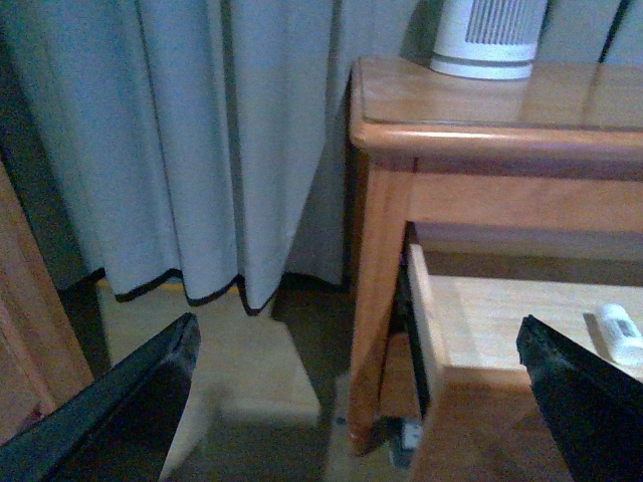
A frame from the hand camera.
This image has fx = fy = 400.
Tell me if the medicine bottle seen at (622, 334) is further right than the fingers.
yes
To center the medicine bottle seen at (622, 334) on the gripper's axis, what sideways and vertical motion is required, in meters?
right by 0.216 meters, down by 0.136 meters
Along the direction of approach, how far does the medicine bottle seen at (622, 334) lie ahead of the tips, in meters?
0.146 meters
